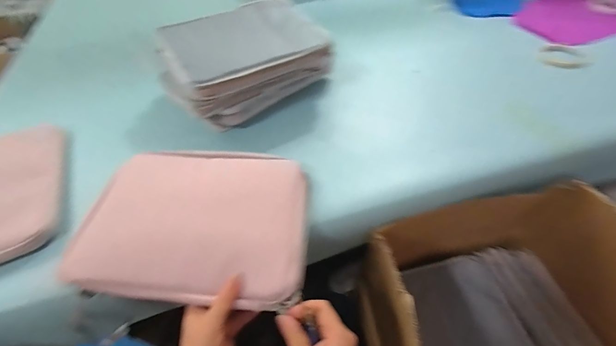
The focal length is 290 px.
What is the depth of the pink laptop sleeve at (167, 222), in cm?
39.8
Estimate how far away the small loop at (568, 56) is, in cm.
67.8
